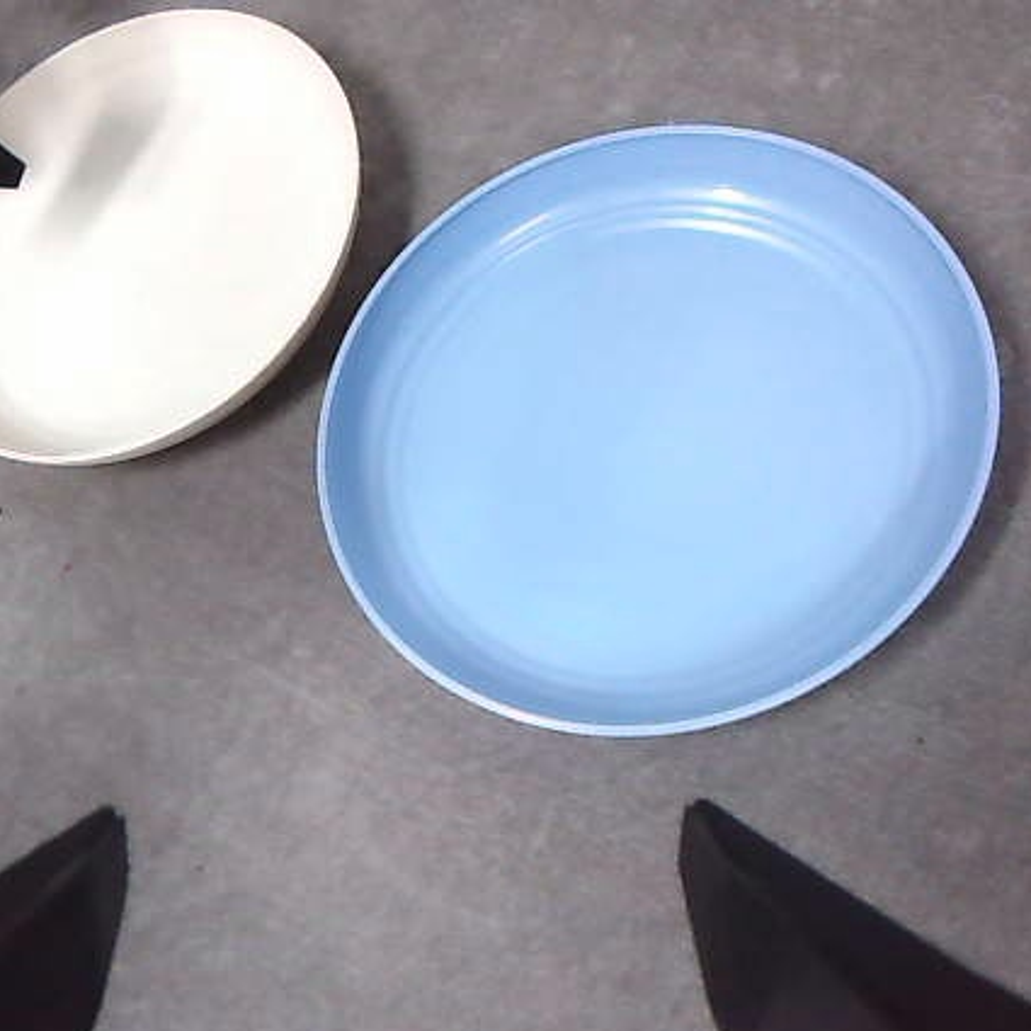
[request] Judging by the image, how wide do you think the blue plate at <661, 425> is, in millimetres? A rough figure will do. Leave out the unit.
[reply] 196
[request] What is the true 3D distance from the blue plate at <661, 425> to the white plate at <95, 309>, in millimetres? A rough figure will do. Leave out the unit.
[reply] 231
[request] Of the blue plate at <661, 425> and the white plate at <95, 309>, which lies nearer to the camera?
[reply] blue plate
